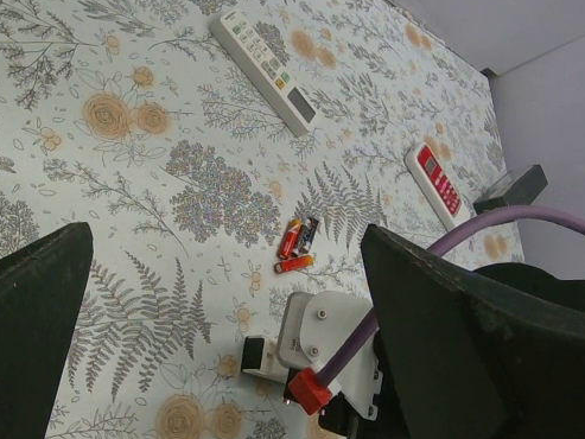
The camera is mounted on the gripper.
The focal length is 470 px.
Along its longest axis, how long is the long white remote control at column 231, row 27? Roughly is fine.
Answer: 147mm
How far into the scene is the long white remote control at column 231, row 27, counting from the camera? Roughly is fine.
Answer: 463mm
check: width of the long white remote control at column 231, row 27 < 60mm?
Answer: yes
